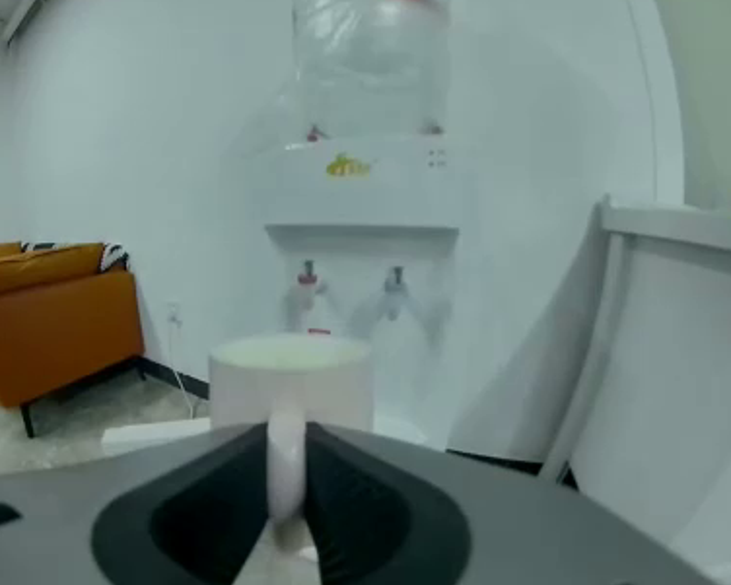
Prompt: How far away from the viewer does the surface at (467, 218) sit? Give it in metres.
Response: 0.333 metres

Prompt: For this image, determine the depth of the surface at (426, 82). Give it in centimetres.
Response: 38.2 centimetres

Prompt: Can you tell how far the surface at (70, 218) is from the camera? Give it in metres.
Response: 1.065 metres

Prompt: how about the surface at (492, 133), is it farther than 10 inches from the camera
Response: yes

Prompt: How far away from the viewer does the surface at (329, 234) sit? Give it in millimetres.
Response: 365 millimetres

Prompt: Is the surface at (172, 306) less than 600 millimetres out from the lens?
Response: no

